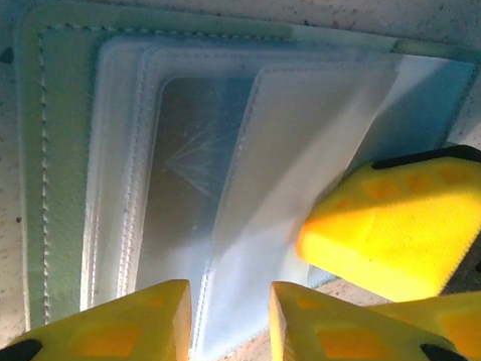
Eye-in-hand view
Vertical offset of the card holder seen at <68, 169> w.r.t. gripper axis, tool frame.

up: 3.6cm

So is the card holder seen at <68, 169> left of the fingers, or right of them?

left

